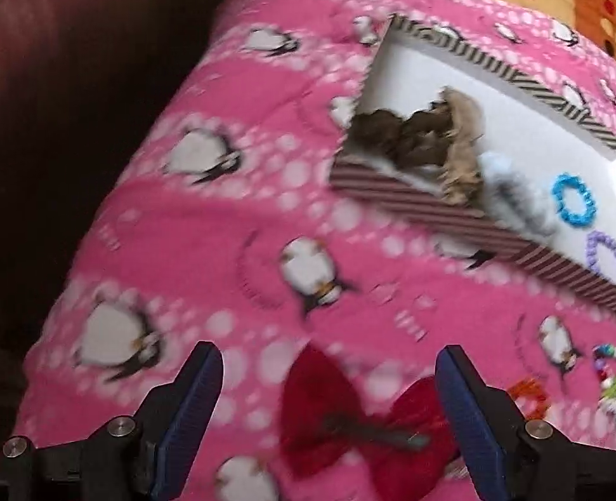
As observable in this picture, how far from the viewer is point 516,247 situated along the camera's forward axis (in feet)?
0.803

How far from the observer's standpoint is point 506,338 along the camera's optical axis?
0.238 metres

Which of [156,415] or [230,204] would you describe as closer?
[156,415]

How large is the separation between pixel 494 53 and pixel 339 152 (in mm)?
324

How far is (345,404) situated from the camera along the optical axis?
0.187 meters

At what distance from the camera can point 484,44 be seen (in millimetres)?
402

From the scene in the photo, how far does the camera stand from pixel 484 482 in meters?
0.066

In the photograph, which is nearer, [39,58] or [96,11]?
[39,58]

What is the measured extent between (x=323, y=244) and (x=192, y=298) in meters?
0.087

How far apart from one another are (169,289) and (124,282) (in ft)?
0.093

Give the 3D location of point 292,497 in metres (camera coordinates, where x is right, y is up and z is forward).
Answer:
(-0.010, -0.126, 0.172)

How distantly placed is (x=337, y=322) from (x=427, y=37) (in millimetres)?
310

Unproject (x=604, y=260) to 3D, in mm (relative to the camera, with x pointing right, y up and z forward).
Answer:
(276, -8, 289)

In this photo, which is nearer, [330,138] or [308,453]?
[308,453]

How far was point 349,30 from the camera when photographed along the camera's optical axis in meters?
0.349

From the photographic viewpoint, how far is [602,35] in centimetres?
44.9

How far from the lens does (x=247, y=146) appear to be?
262 millimetres
